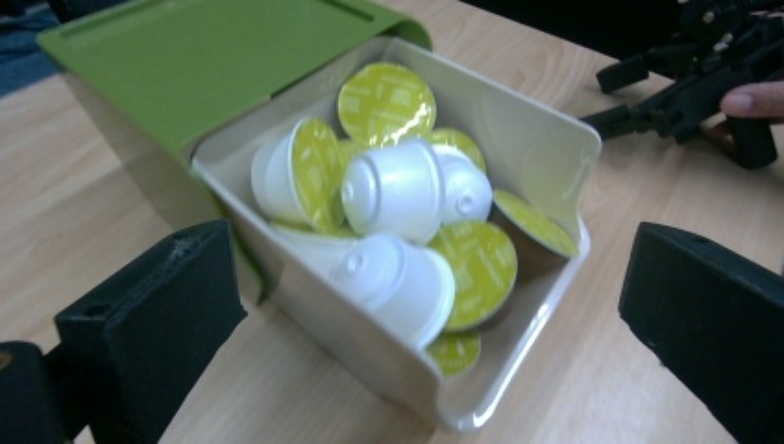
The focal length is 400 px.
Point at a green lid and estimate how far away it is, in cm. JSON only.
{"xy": [185, 60], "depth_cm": 18.8}
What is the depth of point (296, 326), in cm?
24.1
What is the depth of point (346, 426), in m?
0.210
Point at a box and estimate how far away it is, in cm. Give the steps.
Position in the image: (540, 147)
Edges: (86, 21), (556, 304)
Apparent size = sqrt((556 - 86)^2 + (304 - 21)^2) = 549 px
Real size: about 27.6 cm
Distance = focal length * real size / apparent size = 400 * 27.6 / 549 = 20.1 cm
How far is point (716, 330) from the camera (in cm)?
6.5
